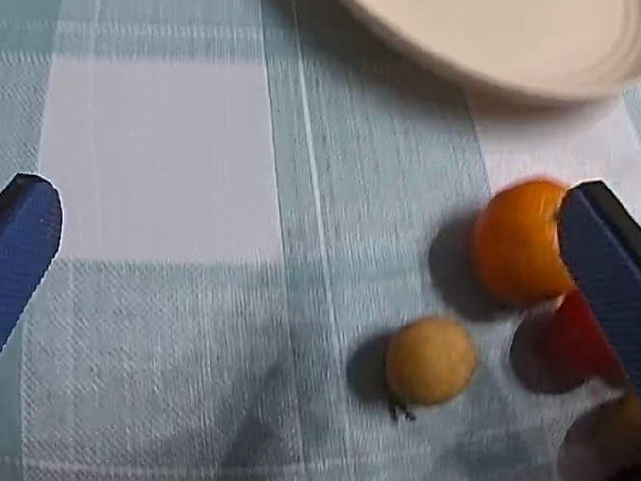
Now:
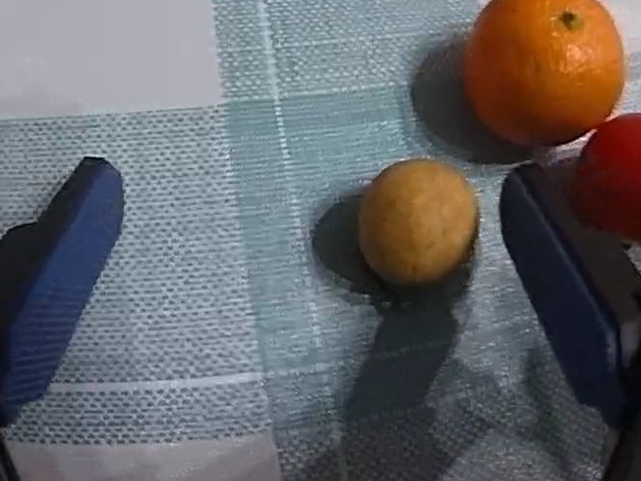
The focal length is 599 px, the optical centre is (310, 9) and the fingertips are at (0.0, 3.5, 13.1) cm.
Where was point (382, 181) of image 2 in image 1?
[405, 334]
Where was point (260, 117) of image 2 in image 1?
[312, 272]
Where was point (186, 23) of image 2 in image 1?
[254, 191]
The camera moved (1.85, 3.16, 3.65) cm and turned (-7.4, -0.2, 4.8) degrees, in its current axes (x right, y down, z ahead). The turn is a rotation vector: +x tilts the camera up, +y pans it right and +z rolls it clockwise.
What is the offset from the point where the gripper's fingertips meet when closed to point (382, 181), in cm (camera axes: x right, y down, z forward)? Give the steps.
In image 1: (405, 334)
Lens distortion: too large to triangulate
Estimated depth: about 11.7 cm
Right of the camera: about 1.5 cm
Down from the camera: about 3.5 cm
From the fingertips = (right, down, depth) - fingertips = (1.5, 3.5, 11.7) - (0.0, 3.5, 13.1) = (1.5, 0.0, -1.4) cm
Between the fingers? yes
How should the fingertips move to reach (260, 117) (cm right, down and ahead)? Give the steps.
In image 1: (312, 272)
Lens distortion: large, but it has little effect on this depth
Corrected for the turn = (312, 272) rotated by (7.4, 0.2, -4.8) degrees = (332, 183)
Disparity in x = 332 - 260 = 72 px
Pixels from centre = 332 - 310 = 22 px
Depth = (focal length * move right - pixels from centre * move ahead) / disparity = (599 * 1.85 - 22 * 3.65) / 72 = (1108.15 - 80.3) / 72 = 1027.85 / 72 = 14.3 cm
Right of the camera = (x - centre x) * depth / focal length = (260 - 310) * 14.3 / 599 = -1.2 cm
Down from the camera = (y - centre y) * depth / focal length = (117 - 9) * 14.3 / 599 = 2.6 cm
From the fingertips = (right, down, depth) - fingertips = (-1.2, 2.6, 14.3) - (0.0, 3.5, 13.1) = (-1.2, -0.9, 1.2) cm
Between the fingers? maybe
